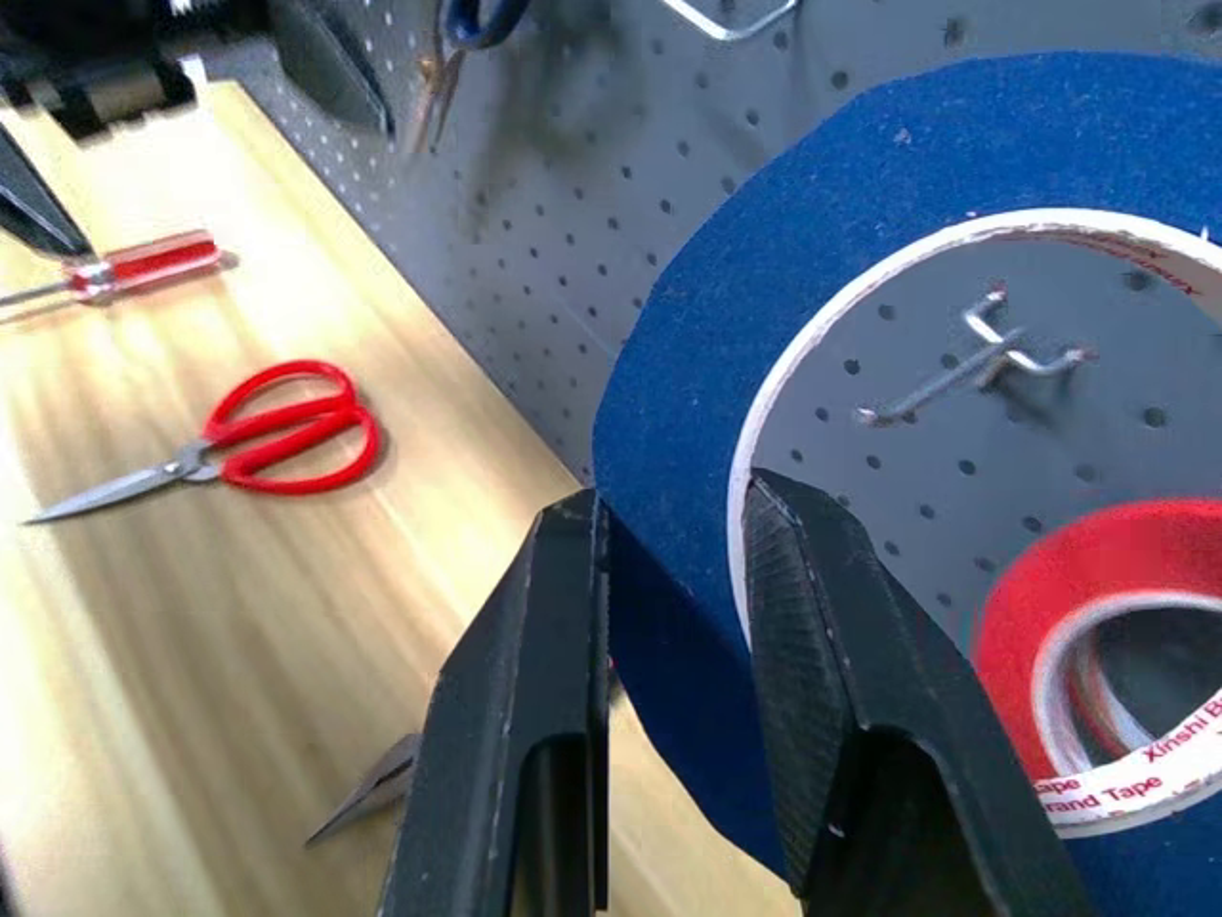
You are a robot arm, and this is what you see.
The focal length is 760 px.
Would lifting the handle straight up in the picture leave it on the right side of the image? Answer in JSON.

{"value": "no"}

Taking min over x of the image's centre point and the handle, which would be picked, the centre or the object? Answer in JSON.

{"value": "the object"}

